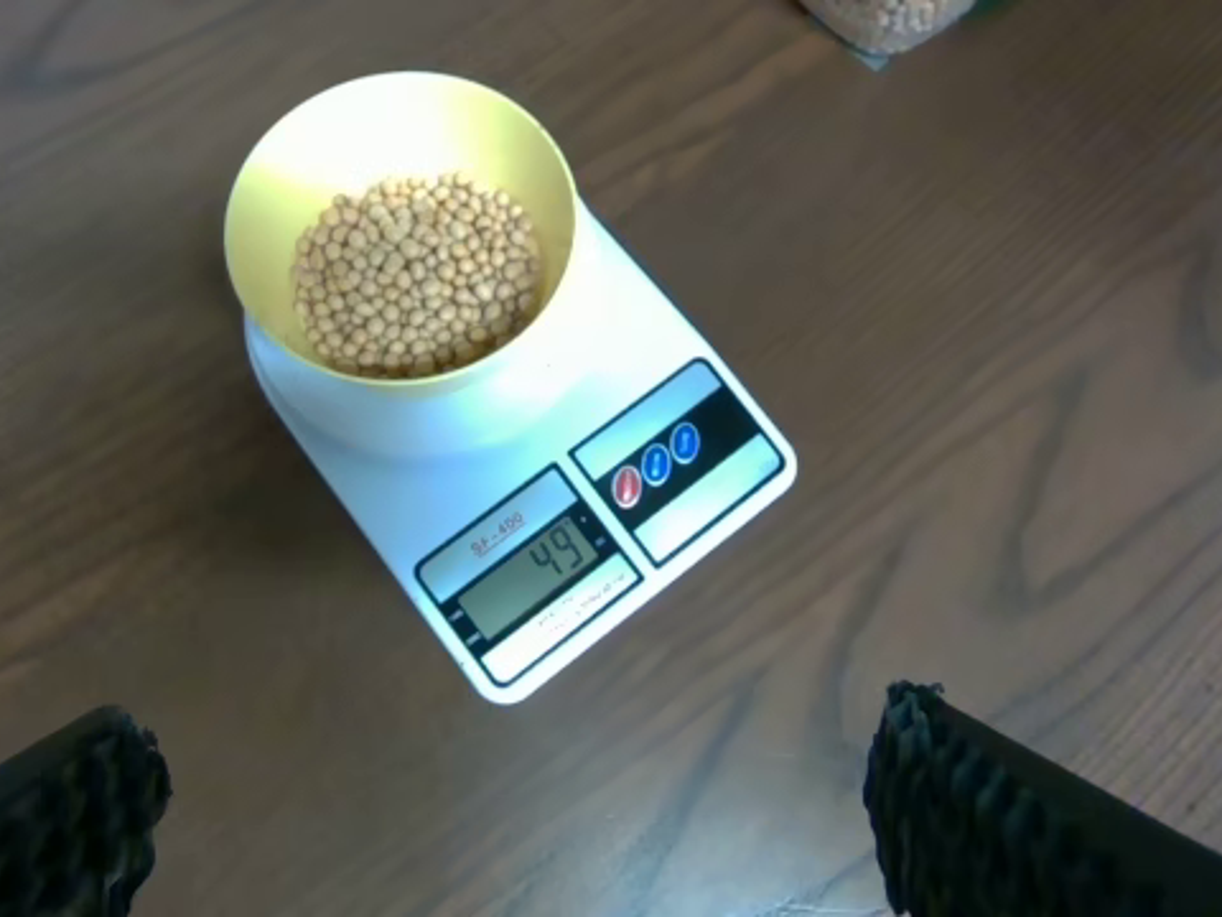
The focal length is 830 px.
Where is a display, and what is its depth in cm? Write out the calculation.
Position in the image: (556, 556)
Edges: (472, 620), (581, 537)
Size in the image = sqrt((581 - 472)**2 + (620 - 537)**2) = 137 px
Real size ~ 5.1 cm
Depth = focal length * real size / size in the image = 830 * 5.1 / 137 = 30.9 cm
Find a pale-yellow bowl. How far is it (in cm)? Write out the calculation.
Position in the image: (398, 126)
Edges: (228, 220), (570, 243)
Size in the image = sqrt((570 - 228)**2 + (243 - 220)**2) = 343 px
Real size ~ 11.8 cm
Depth = focal length * real size / size in the image = 830 * 11.8 / 343 = 28.6 cm
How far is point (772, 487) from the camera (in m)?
0.321
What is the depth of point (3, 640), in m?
0.320
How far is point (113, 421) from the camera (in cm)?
34.6
